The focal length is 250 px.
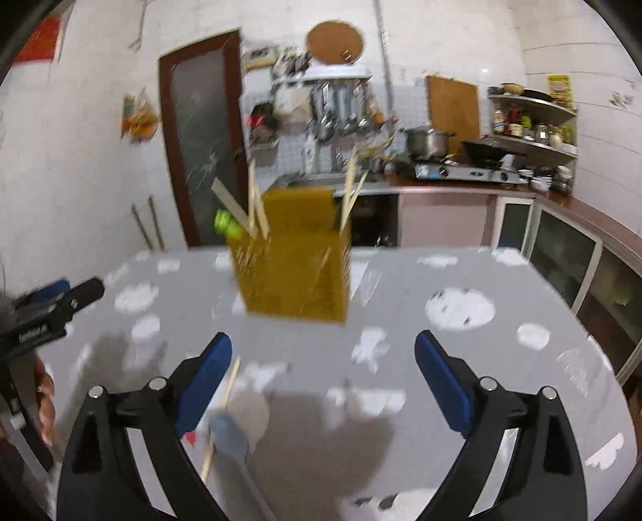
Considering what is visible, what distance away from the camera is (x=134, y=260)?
21.73 inches

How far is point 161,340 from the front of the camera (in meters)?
0.30

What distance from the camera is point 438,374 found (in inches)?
3.15

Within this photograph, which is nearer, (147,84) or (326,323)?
(326,323)

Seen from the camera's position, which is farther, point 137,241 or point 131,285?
point 137,241

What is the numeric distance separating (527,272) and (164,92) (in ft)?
6.97

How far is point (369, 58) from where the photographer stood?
45.22 inches

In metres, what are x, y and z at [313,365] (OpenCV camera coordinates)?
(-0.009, 0.117, 0.267)

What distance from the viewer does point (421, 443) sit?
16.7cm

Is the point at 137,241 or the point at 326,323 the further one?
the point at 137,241

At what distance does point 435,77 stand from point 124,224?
90.71 inches

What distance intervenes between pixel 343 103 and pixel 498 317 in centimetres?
142.8

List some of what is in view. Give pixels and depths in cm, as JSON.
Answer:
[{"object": "loose chopstick", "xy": [225, 405], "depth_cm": 21.9}, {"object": "stove", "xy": [462, 168], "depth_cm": 102.5}, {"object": "blue-grey spoon", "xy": [231, 437], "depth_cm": 18.4}, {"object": "grey cloud-patterned table", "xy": [401, 289], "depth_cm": 37.6}, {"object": "green frog-handled fork", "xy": [225, 225], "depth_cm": 29.3}, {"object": "yellow slotted utensil holder", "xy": [297, 277], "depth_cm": 30.7}]

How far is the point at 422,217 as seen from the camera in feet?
3.68

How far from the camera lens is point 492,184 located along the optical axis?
41.38 inches

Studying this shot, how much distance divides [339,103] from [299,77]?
0.29 m

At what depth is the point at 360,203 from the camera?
1128 millimetres

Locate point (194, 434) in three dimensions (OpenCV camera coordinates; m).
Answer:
(-0.131, 0.175, 0.182)
